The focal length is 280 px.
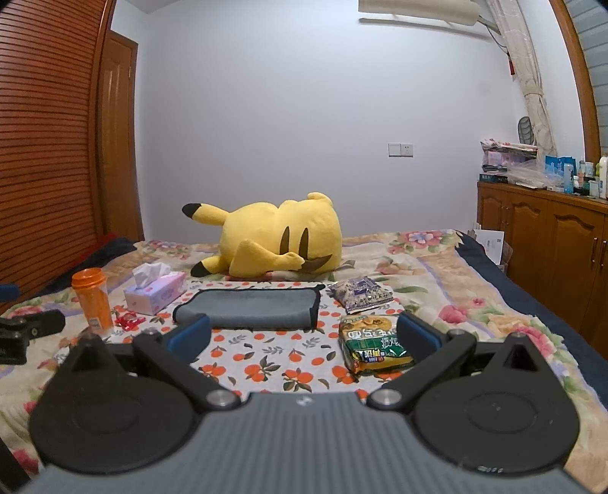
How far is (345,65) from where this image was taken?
1.596 m

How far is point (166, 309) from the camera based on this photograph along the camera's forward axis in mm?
600

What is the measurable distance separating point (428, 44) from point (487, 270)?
171.6cm

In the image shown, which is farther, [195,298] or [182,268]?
[182,268]

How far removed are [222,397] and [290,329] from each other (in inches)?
18.83

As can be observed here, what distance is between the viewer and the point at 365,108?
1669mm

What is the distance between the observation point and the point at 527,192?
1.114m

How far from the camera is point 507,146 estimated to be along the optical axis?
4.382 feet

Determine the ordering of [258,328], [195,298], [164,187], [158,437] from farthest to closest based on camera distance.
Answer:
1. [164,187]
2. [195,298]
3. [258,328]
4. [158,437]

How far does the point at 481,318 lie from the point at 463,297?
0.111m

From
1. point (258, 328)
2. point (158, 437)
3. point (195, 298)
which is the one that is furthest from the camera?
point (195, 298)

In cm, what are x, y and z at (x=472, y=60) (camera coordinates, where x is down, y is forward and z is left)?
(-139.6, 145.3, -122.9)

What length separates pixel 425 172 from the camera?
1741mm

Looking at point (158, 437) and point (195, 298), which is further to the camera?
point (195, 298)

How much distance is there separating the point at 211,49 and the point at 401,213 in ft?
6.061

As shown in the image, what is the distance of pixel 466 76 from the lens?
59.03 inches

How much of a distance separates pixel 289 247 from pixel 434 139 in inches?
57.44

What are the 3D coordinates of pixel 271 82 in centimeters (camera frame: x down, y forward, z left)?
(-114.2, 167.1, 23.1)

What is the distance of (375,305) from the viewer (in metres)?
0.590

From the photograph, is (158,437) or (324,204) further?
(324,204)

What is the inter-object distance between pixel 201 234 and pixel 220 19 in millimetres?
1723

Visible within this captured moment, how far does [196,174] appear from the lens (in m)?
1.891

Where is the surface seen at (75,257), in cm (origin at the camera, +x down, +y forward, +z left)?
(2.8, 82.1, 89.4)
